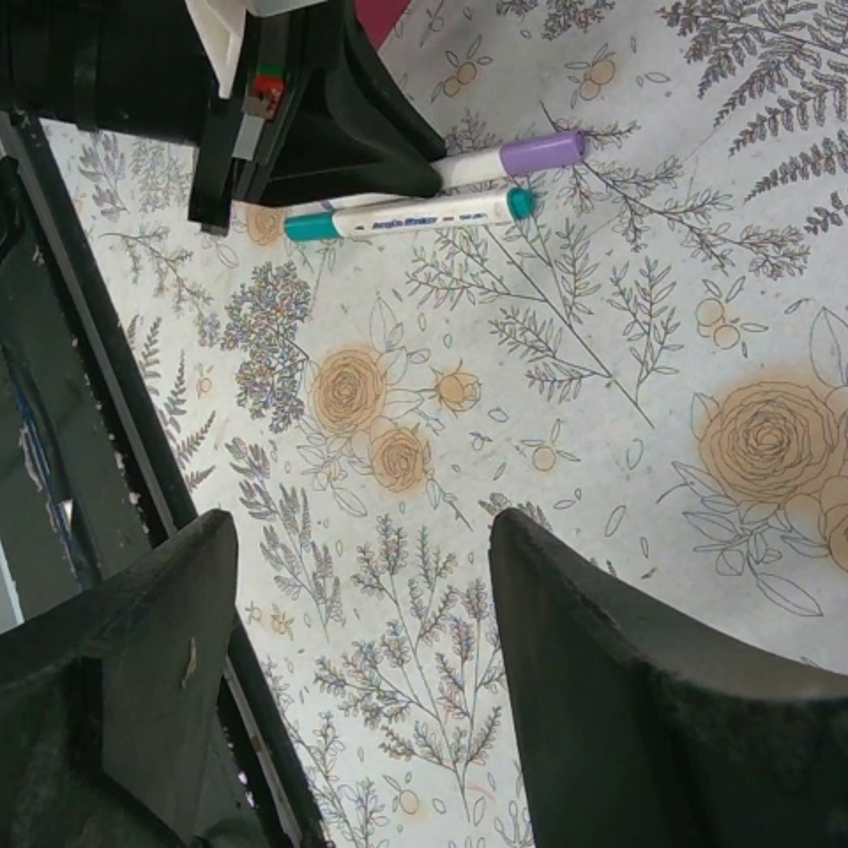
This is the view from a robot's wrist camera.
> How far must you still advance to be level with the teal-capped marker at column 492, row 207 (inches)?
About 7.1 in.
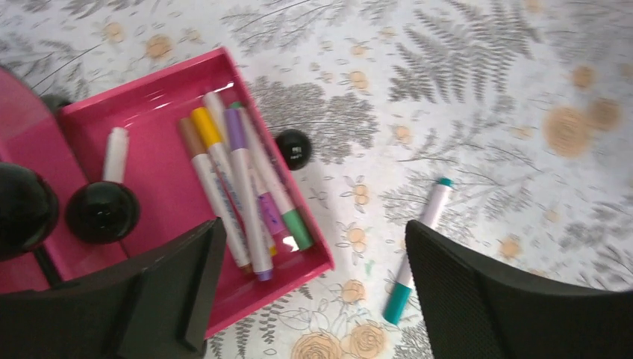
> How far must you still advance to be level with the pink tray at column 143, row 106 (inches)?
About 4.5 in.
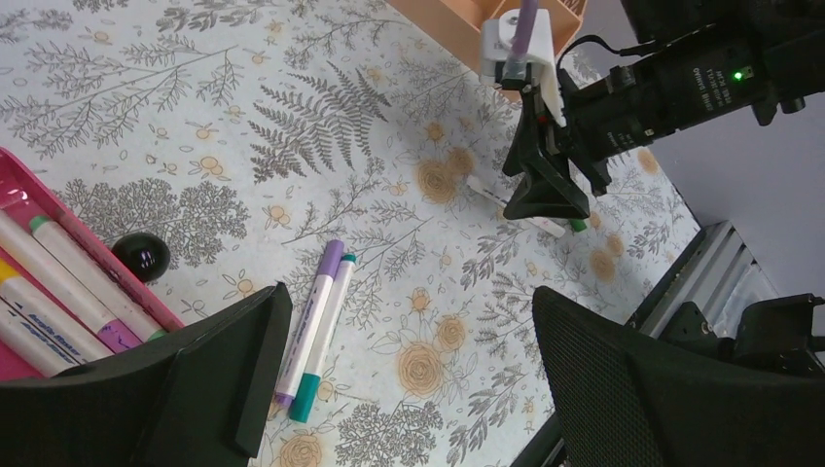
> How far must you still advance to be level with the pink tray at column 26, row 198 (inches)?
About 3.5 in.
